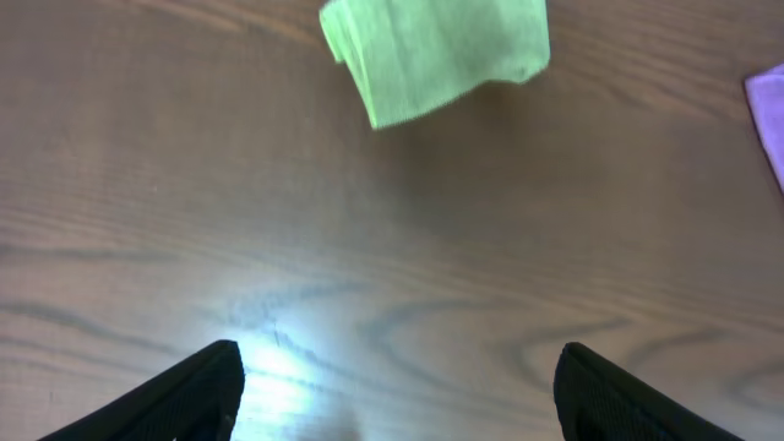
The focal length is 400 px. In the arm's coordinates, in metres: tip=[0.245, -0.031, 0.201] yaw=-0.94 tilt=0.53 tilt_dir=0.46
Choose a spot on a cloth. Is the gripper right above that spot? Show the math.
Cloth: pixel (436, 55)
Spot straight below the gripper: (365, 283)
Gap right in the picture ≈ 0.051 m
Gap up in the picture ≈ 0.175 m
Picture right, in the arm's axes = (cos(yaw), sin(yaw)) = (cos(-0.94), sin(-0.94)) = (0.590, -0.808)
Picture up, in the arm's axes = (-sin(yaw), cos(yaw)) = (0.808, 0.590)
Move = gap right × picture right + gap up × picture up = 0.051 × (0.590, -0.808) + 0.175 × (0.808, 0.590) = (0.171, 0.062) m
Goal = tip + move = (0.245, -0.031) + (0.171, 0.062) = (0.416, 0.031) m
Distance to move = √(0.171² + 0.062²) = 0.182 m
Lined up (within 0.02 m)? 0.182 ≥ 0.02, so no
